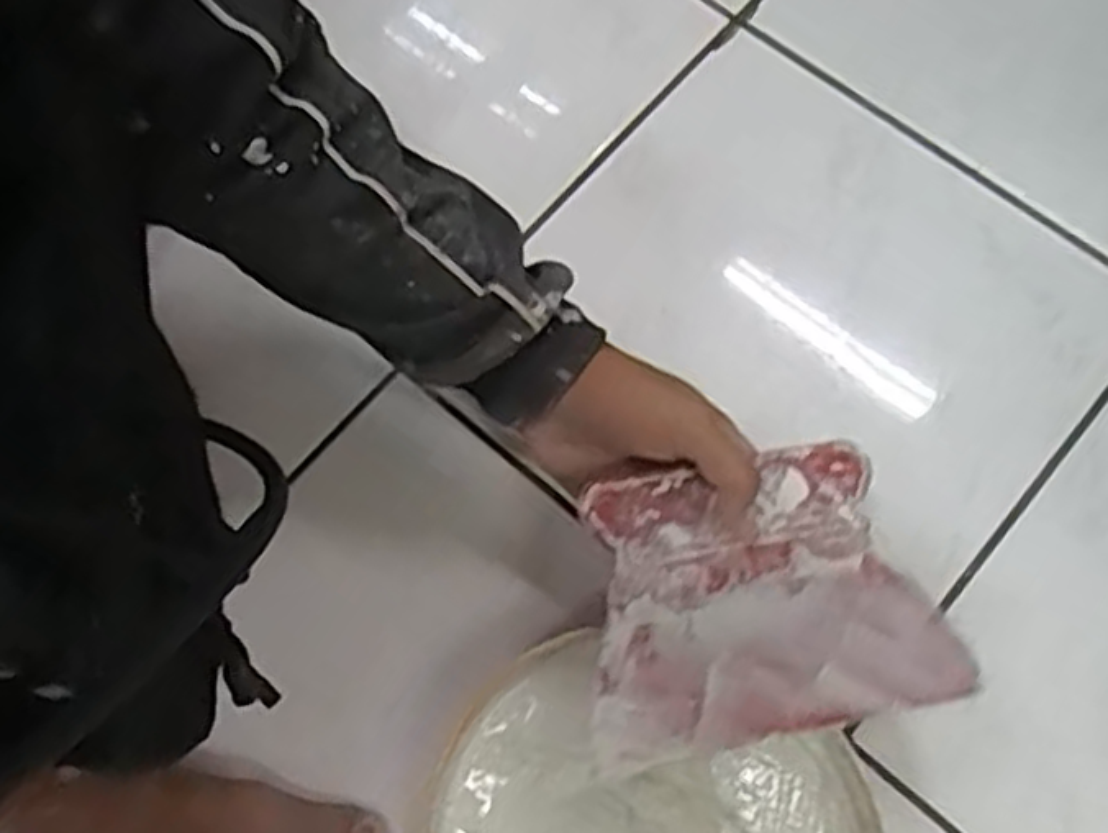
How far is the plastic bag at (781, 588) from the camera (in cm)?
46.9
